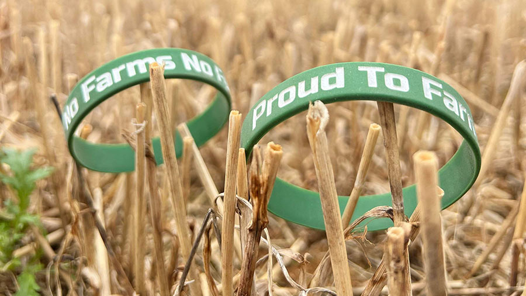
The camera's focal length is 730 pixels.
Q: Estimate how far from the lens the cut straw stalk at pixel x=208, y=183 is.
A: Approximately 23.3 centimeters.
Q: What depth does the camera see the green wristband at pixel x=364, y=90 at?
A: Approximately 19.0 centimeters.
